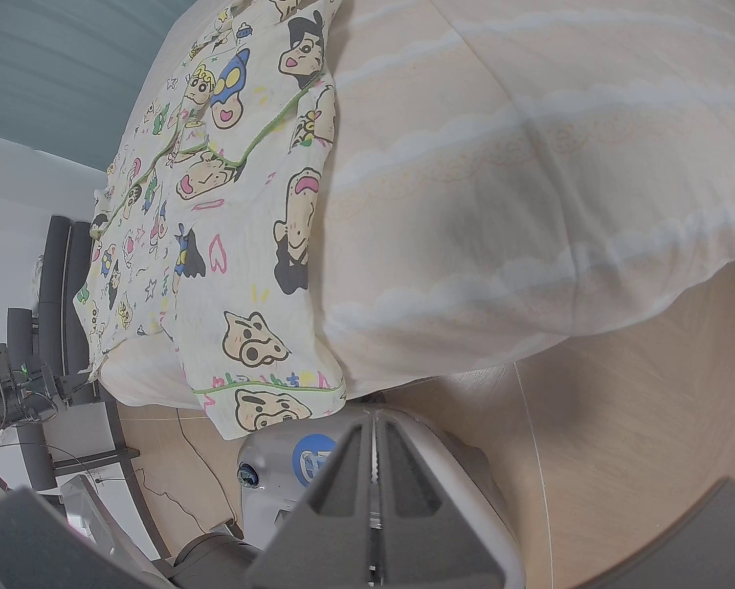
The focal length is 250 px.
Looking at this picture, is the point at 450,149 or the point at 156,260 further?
the point at 156,260

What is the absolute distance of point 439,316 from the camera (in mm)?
119

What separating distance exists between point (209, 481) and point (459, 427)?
1.012m

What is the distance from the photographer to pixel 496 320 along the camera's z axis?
0.114 m

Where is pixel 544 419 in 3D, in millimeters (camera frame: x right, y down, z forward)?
(346, 247, 405)

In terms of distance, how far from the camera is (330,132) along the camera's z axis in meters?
0.133

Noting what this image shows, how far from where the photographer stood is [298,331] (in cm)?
13.1

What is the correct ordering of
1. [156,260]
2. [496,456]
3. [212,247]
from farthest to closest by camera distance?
1. [496,456]
2. [156,260]
3. [212,247]

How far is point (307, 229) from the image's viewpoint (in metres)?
0.127

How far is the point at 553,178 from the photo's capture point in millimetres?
92

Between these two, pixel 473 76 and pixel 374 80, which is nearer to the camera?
pixel 473 76

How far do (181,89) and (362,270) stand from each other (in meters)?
0.397

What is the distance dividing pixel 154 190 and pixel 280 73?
20.8 cm

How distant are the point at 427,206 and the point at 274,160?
0.342ft

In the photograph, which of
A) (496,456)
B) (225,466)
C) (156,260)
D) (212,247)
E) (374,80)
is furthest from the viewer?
(225,466)

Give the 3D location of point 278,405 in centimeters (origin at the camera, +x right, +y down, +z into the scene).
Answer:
(-5.9, 7.4, 15.6)

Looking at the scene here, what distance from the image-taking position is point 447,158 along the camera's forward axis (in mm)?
110

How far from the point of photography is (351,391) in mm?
173

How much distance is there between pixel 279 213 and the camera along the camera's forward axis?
132 millimetres

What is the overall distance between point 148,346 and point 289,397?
18.0cm

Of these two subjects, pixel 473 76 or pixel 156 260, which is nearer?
pixel 473 76

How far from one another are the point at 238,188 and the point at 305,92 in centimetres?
8.0

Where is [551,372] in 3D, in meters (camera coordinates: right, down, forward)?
(0.360, 0.154, 0.418)
